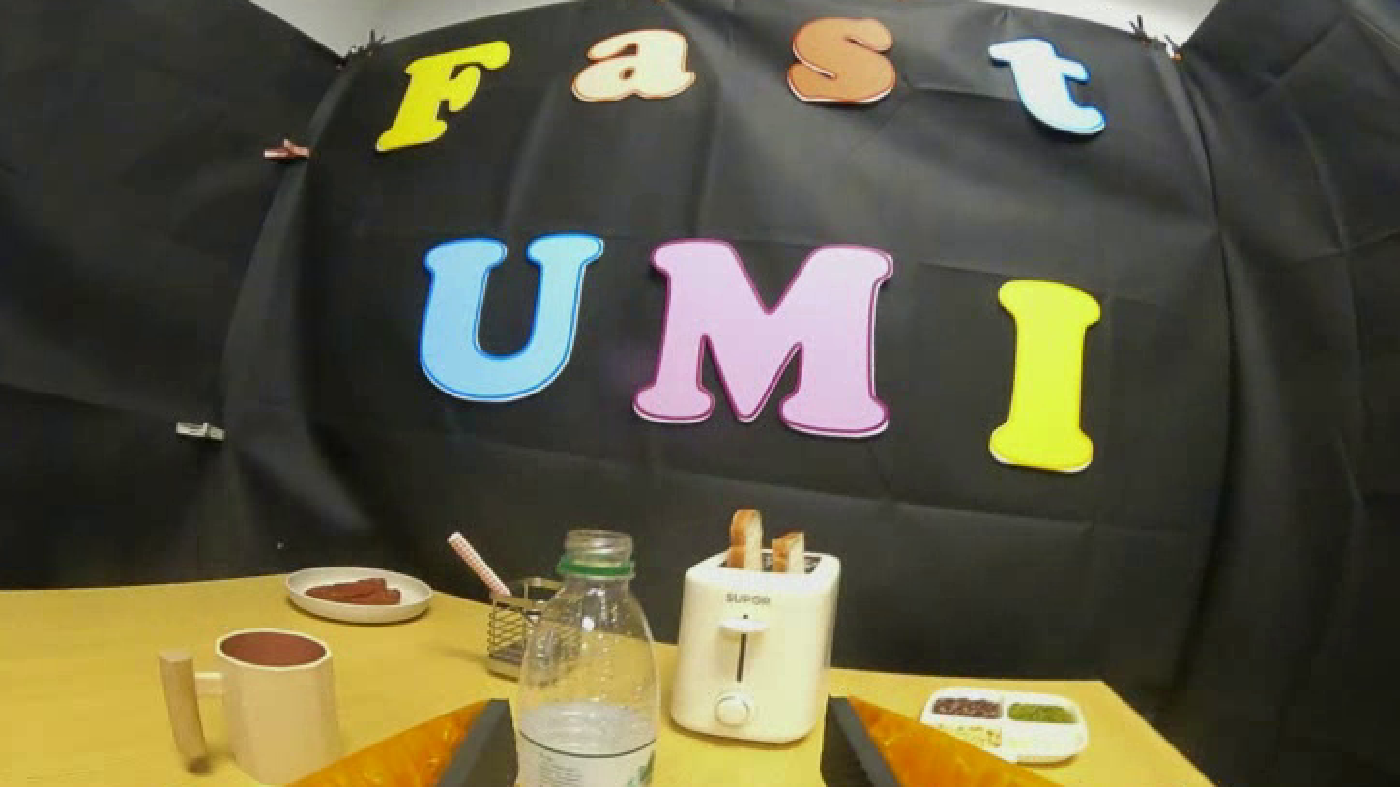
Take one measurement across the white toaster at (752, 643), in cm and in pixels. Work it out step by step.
Actual size ≈ 12.5 cm
Edge pixels: (677, 636), (831, 652)
Apparent size = √((831 − 677)² + (652 − 636)²) = 155 px
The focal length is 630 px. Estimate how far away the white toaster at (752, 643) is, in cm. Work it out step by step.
Depth = focal length × actual size / apparent size = 630 × 12.5 / 155 = 50.8 cm
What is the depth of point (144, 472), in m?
0.94
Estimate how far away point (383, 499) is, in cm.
101.1
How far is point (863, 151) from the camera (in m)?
0.85
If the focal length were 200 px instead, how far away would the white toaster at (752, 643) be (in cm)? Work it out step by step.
Depth = focal length × actual size / apparent size = 200 × 12.5 / 155 = 16.1 cm
